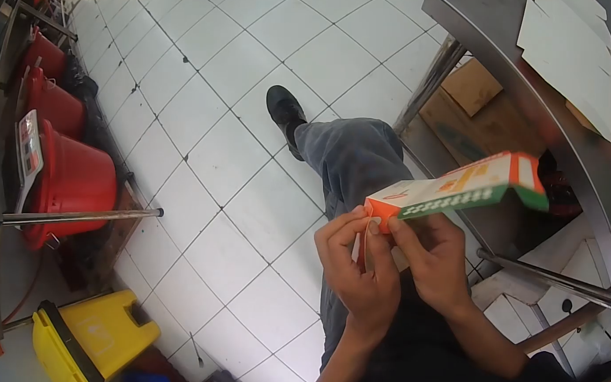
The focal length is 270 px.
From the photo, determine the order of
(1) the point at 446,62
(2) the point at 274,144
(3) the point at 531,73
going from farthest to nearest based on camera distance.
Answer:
(2) the point at 274,144, (1) the point at 446,62, (3) the point at 531,73

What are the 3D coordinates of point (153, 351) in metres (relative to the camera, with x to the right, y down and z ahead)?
(-0.882, 0.859, 1.136)

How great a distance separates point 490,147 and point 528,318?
25.63 inches

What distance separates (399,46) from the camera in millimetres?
1032

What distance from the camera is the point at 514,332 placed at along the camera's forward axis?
2.103ft

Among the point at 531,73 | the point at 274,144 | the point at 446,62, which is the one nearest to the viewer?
the point at 531,73

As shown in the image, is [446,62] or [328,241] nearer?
[328,241]

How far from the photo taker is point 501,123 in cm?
57.7

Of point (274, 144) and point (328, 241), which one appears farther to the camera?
point (274, 144)

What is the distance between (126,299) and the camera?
44.29 inches

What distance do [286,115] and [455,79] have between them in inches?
20.04

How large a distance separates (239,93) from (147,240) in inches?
32.18

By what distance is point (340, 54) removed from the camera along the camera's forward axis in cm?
105.9

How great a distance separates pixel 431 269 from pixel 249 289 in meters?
0.953

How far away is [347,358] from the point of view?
0.941 ft

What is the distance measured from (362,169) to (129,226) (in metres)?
1.062

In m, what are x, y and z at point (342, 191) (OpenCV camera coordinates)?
(0.054, 0.001, 0.399)

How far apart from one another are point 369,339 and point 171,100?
4.308ft

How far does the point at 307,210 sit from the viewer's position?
3.298 ft

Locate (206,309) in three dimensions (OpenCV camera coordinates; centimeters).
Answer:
(-46.5, 52.5, 109.4)

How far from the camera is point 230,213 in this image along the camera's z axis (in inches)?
42.28

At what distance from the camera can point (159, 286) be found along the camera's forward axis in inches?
45.11
